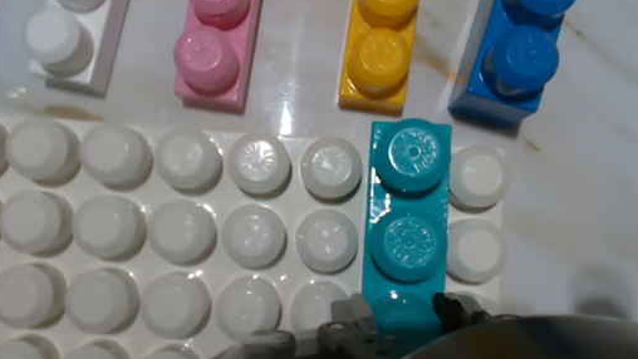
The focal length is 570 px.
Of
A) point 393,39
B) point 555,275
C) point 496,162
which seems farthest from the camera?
point 555,275

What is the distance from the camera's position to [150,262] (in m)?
0.218

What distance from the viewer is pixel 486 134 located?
11.15 inches

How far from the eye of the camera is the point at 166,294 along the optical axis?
208 millimetres

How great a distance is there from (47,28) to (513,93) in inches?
7.99

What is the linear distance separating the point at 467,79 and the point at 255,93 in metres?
0.102

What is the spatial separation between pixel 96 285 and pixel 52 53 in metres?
0.109

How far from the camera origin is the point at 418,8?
29.0 centimetres

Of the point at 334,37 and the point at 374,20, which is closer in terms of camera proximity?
the point at 374,20

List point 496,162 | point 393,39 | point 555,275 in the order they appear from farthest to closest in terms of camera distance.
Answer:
point 555,275
point 393,39
point 496,162

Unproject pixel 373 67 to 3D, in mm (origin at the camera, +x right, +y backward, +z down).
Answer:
(24, -248, -49)

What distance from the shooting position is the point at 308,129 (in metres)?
0.283

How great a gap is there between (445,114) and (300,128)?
0.236 feet

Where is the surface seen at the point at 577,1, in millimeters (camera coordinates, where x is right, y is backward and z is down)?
(129, -291, -89)

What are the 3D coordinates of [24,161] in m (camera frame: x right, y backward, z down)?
(-0.108, -0.207, -0.007)

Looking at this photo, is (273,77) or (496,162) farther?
(273,77)

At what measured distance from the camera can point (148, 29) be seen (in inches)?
11.30

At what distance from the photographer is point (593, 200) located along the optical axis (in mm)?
280

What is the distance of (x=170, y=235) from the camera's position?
0.680 ft

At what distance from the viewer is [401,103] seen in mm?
268

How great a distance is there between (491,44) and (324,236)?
11.2cm

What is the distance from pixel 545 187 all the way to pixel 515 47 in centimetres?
8.3

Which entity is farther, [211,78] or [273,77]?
[273,77]
